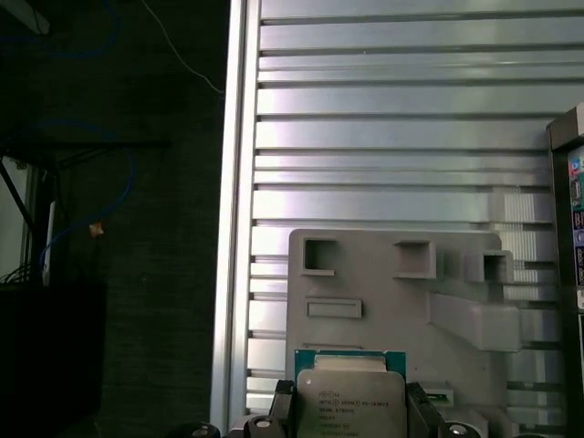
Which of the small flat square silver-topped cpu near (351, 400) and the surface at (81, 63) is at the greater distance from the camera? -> The more distant is the surface at (81, 63).
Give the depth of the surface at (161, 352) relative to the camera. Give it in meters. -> Looks like 1.384 m.
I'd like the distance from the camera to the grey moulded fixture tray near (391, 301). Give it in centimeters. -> Its depth is about 37.6 cm.
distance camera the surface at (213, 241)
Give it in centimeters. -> Close to 140.8 cm.
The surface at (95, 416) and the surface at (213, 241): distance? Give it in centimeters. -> It comes to 81.2 cm.
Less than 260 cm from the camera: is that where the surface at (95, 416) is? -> yes
